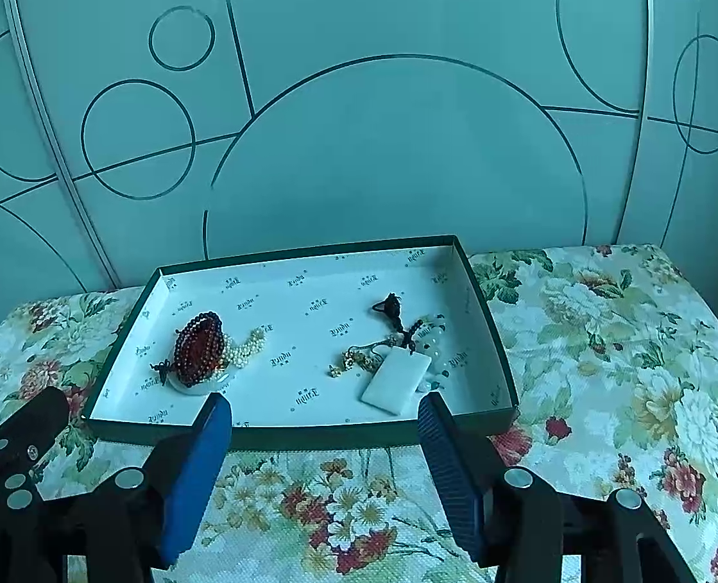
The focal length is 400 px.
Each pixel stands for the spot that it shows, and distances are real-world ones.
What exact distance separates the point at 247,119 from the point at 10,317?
1.500ft

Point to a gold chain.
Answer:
(351, 362)

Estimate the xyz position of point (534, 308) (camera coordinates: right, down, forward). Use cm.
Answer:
(17.1, 1.6, 35.8)

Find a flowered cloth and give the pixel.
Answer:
[627,377]

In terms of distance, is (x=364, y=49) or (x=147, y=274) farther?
(x=147, y=274)

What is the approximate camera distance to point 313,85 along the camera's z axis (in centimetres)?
35.6

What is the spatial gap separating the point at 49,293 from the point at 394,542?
24.27 inches

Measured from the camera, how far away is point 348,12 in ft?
1.016

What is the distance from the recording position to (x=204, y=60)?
0.328 m

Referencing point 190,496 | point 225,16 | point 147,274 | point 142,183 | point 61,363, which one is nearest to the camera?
point 190,496

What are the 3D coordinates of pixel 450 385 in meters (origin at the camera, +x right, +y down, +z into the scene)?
(0.072, 0.073, 0.299)

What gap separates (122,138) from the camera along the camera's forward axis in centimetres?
36.9

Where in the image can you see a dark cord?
(393, 310)

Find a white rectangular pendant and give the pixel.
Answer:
[394, 381]

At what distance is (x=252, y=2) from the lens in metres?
0.296

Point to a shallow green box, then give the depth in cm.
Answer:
(300,436), 25.0 cm

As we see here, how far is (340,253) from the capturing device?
408mm

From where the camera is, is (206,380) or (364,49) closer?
(206,380)

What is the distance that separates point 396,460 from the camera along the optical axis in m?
0.255

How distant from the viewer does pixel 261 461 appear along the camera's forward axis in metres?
0.260

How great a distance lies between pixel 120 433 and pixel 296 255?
0.245m

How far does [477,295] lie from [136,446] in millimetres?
316
